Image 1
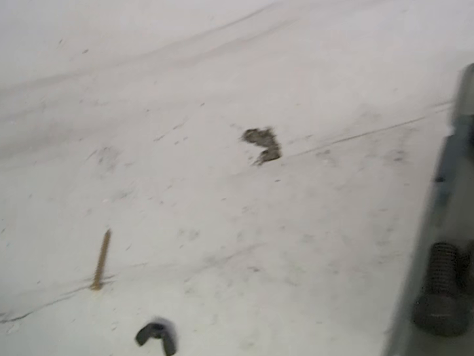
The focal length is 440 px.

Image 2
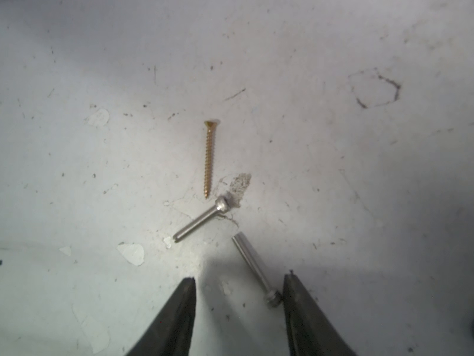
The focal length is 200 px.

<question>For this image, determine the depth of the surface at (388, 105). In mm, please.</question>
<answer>98 mm</answer>
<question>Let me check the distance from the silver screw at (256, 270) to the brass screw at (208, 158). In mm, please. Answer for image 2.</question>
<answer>60 mm</answer>
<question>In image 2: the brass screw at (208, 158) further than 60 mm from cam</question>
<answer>yes</answer>
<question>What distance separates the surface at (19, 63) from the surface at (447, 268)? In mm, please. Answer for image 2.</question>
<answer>290 mm</answer>
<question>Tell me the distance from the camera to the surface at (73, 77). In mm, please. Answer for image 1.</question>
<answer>385 mm</answer>
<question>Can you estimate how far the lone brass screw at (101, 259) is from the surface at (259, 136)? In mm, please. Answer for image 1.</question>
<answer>132 mm</answer>
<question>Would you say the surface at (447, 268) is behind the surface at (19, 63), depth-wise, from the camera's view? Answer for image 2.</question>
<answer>no</answer>
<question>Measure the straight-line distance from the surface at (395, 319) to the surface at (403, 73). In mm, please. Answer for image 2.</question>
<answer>109 mm</answer>
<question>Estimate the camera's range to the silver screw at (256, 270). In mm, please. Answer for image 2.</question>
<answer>103 mm</answer>
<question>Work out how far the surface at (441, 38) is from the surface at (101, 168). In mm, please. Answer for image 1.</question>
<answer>256 mm</answer>
